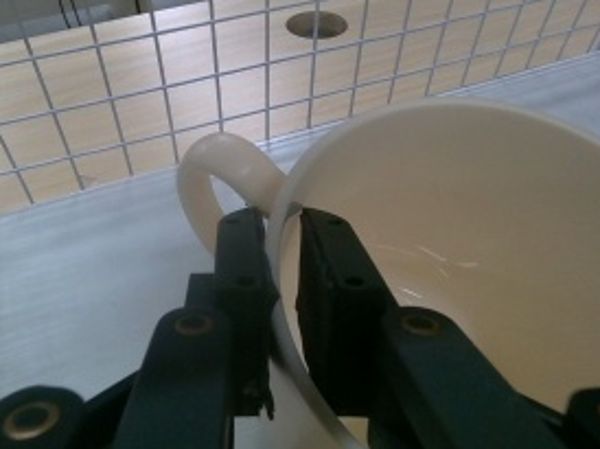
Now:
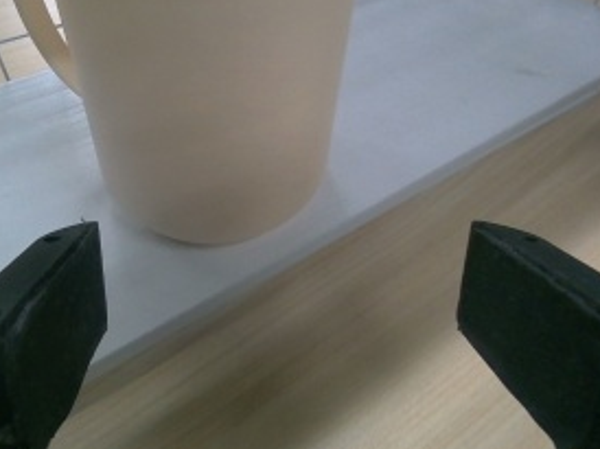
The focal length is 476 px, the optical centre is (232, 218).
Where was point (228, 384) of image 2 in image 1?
out of view
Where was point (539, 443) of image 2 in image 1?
out of view
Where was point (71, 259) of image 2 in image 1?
on the gripper
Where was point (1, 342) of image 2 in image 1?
on the gripper
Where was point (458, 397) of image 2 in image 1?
out of view
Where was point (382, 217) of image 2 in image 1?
hidden
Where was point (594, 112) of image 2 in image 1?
out of view
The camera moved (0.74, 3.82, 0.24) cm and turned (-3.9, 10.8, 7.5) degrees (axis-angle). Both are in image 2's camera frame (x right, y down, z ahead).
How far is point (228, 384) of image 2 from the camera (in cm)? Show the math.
Same point in image 1: out of view, so can't triangulate
Estimated depth ≈ 15.2 cm
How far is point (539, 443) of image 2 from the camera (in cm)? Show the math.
Same point in image 1: out of view, so can't triangulate
Estimated depth ≈ 14.1 cm
